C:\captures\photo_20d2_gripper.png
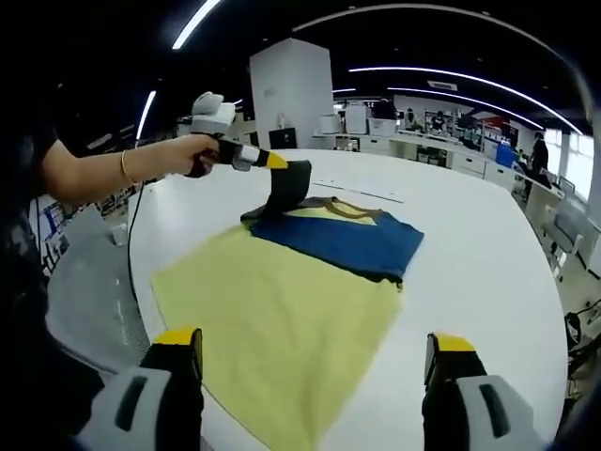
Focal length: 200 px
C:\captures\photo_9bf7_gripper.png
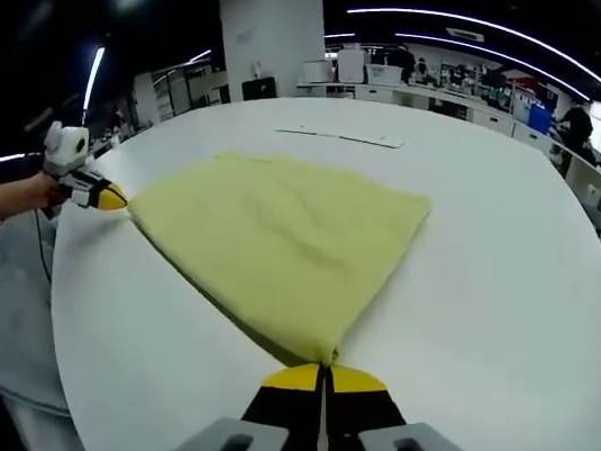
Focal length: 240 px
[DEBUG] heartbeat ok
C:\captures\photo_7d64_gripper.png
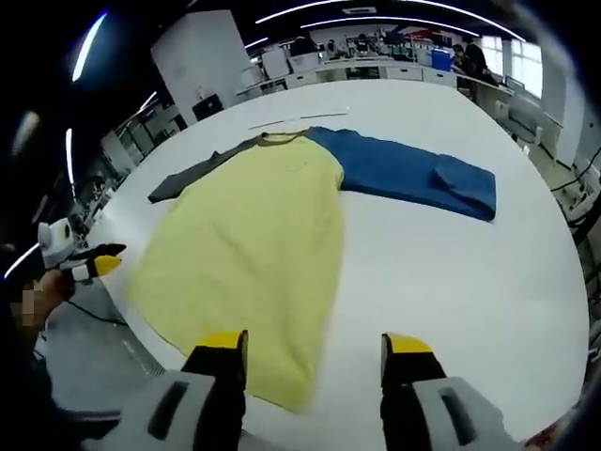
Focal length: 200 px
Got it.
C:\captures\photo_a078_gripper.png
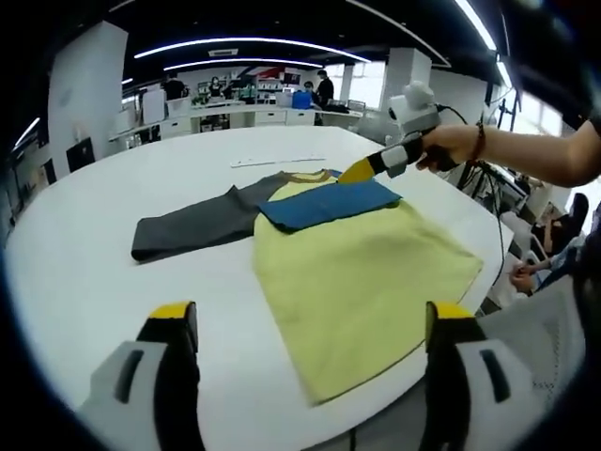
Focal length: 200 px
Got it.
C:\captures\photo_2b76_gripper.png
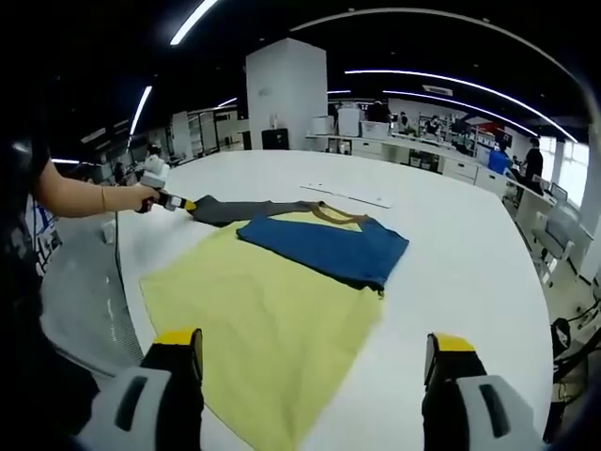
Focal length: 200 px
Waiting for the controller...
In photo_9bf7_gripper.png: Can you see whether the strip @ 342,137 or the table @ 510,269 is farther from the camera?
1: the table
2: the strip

2

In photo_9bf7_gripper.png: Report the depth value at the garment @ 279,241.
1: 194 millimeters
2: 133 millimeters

1

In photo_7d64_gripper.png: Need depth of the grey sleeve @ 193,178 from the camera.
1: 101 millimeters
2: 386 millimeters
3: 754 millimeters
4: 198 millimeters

2

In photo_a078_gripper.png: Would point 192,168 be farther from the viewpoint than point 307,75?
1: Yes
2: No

2

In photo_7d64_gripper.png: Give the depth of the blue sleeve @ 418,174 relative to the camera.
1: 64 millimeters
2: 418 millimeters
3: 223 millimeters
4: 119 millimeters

3

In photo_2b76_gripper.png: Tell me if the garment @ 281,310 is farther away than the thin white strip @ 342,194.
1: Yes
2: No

2

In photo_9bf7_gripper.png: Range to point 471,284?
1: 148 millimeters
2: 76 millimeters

1

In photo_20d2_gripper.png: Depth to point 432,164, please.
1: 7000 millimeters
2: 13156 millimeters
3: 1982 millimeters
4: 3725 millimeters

4

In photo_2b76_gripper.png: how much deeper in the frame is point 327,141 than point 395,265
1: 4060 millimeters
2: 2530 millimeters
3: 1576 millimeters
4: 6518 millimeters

2

